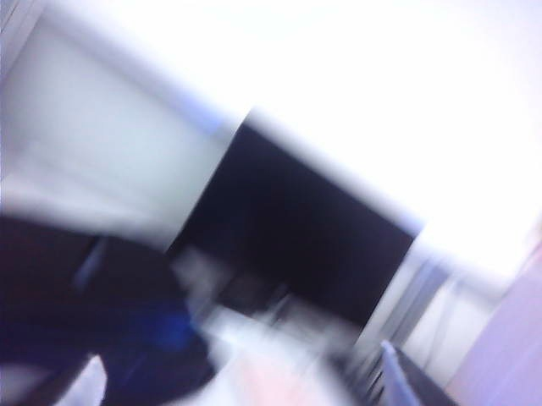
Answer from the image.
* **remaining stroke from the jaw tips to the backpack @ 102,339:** 23.9 cm
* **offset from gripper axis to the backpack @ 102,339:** 19.0 cm to the left; 26.4 cm down
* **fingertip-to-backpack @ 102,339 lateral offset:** 19.0 cm to the left
